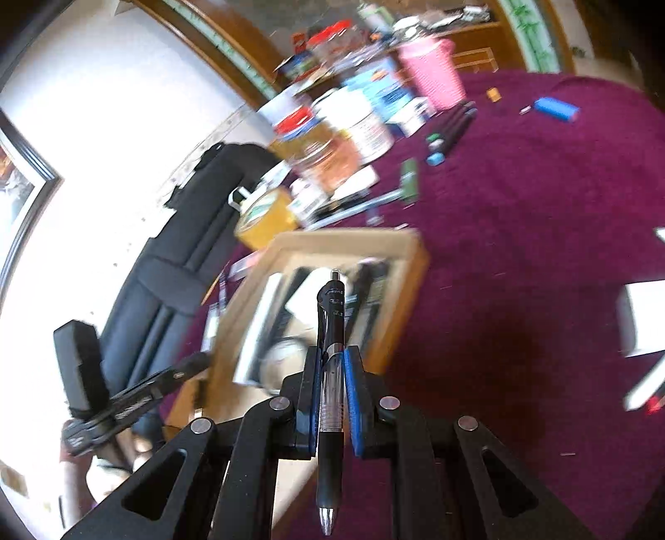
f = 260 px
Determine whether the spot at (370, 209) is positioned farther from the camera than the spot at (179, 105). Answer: no
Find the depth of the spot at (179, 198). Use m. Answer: Relative to the camera, the spot at (179, 198) sits at a depth of 1.134 metres.
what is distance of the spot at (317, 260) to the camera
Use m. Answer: The camera depth at the spot at (317, 260) is 0.304 metres.
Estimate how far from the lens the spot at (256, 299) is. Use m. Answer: Looking through the camera, the spot at (256, 299) is about 0.324 metres away.
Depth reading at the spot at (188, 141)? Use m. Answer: In camera coordinates, the spot at (188, 141) has a depth of 1.239 metres.
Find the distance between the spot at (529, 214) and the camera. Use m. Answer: In camera coordinates, the spot at (529, 214) has a depth of 0.176 metres.
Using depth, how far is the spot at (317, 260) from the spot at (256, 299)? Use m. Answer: The distance of the spot at (317, 260) from the spot at (256, 299) is about 0.095 metres.
